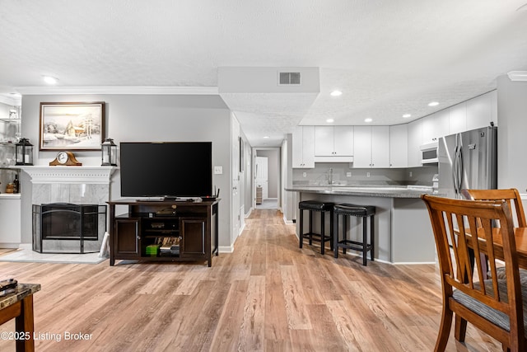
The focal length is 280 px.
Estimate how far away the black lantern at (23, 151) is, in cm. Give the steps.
Endpoints: (24, 137), (24, 165)
True size ≈ 38.4 cm
Size in pixels = 165 − 137 = 28 px
Distance = focal length × true size ÷ size in pixels = 280 × 38.4 ÷ 28 = 384.0 cm
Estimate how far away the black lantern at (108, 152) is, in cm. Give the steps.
Endpoints: (109, 138), (108, 165)
True size ≈ 38.1 cm
Size in pixels = √((109 − 108)² + (165 − 138)²) = 27 px
Distance = focal length × true size ÷ size in pixels = 280 × 38.1 ÷ 27 = 395.1 cm
